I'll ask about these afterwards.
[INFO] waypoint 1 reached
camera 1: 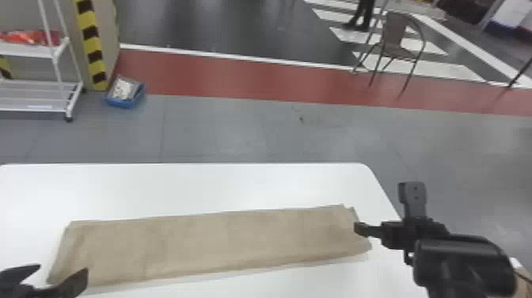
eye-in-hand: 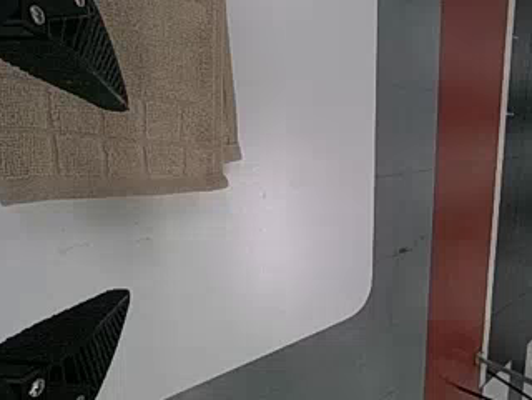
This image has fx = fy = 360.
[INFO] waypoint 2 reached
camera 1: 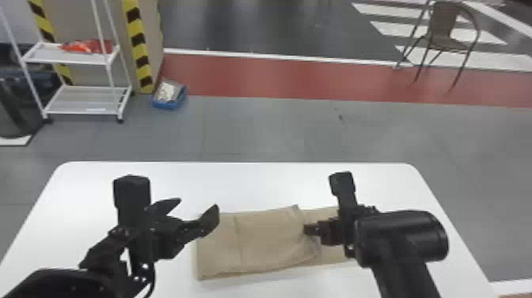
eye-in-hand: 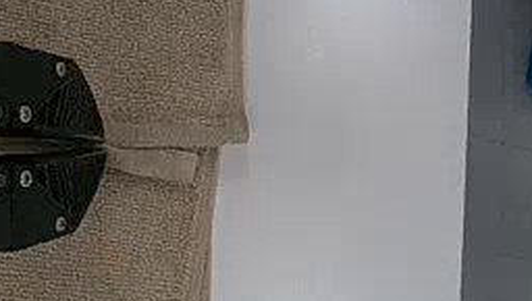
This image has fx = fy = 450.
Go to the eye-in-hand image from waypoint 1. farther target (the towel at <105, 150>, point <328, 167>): Point <328, 167>
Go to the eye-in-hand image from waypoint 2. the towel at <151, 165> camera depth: 21.8 centimetres
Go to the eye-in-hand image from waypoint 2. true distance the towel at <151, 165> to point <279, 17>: 12.3 centimetres
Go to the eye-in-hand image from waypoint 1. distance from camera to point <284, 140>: 33.9 centimetres
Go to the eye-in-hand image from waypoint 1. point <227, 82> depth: 28.9 centimetres
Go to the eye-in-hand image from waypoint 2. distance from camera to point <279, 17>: 27.4 centimetres
